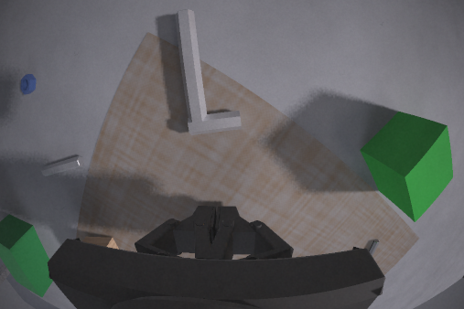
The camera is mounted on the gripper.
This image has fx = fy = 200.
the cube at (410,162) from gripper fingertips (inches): 4.5
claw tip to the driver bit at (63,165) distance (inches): 4.4
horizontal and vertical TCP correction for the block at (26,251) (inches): 7.9 left, 2.0 down
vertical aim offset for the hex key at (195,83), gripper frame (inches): 3.1 up
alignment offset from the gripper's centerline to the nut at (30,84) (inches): 5.1 left, 3.8 up
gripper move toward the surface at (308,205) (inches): 2.4 right, 0.1 up, 0.3 forward
